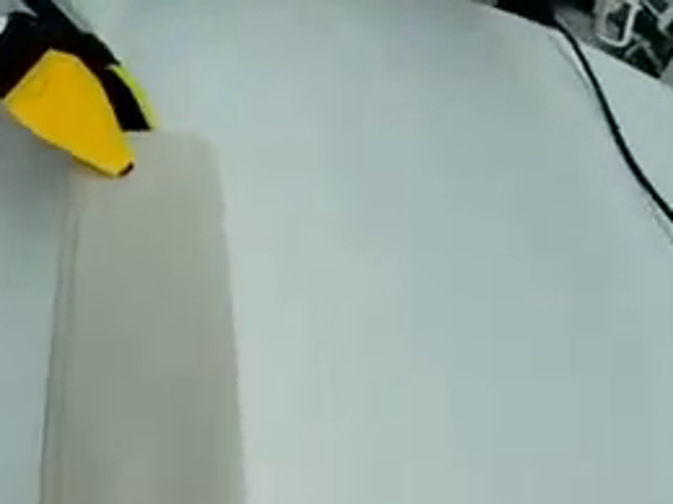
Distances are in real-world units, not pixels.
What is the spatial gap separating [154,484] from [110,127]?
114 mm

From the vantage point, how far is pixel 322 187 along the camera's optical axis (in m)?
0.26

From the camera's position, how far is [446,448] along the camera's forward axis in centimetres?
19.8

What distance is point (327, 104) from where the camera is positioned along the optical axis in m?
0.30

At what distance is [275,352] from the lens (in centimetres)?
19.6

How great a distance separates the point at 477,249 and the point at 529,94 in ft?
0.65

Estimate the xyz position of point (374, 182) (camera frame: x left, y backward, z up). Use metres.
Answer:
(-0.020, -0.270, 0.034)

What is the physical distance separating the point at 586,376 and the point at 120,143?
0.23 m

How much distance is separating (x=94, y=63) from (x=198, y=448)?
0.495ft

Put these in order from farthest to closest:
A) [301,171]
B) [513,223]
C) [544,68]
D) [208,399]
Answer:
[544,68] > [513,223] > [301,171] > [208,399]

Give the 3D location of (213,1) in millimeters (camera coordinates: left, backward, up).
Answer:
(71, -339, 173)

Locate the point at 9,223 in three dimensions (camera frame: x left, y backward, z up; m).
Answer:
(0.129, -0.191, 0.015)

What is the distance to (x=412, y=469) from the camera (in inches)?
7.42

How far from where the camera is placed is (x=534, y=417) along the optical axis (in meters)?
0.22

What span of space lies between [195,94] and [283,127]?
49 millimetres

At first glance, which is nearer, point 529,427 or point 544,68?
point 529,427

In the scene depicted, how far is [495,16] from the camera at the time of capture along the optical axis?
48.2 cm

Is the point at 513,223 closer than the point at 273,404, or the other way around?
the point at 273,404

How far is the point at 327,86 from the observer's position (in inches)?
12.14

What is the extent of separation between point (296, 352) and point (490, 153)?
0.19 m

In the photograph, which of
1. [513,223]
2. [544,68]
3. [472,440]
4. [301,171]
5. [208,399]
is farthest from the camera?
[544,68]

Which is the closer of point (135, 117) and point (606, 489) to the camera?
point (135, 117)

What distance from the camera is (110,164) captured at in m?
0.17
